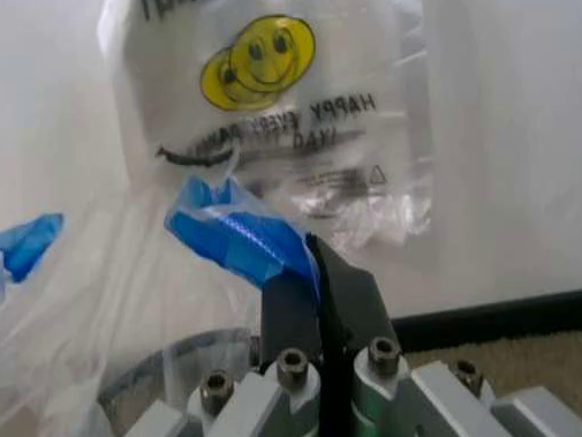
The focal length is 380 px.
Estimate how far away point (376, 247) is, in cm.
51.1
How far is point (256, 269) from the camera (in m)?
0.126
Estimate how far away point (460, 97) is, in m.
0.418
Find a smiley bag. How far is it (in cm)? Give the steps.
Location: (286, 87)
Edges: (119, 114), (429, 114)
Apparent size = 429 - 119 = 310 px
True size ≈ 31.2 cm
Depth = focal length × true size / apparent size = 380 × 31.2 / 310 = 38.2 cm
